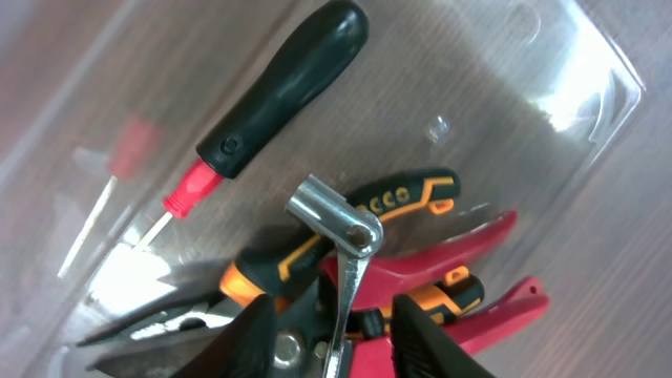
(1) By how much, and which way, is the screwdriver seen at 322,45 off to the side of the gripper (cm)?
Solution: left 0.4 centimeters
(2) Robot, how far forward along the tool axis is the screwdriver seen at 322,45 from your fingertips (cm)?
Solution: 5.6 centimeters
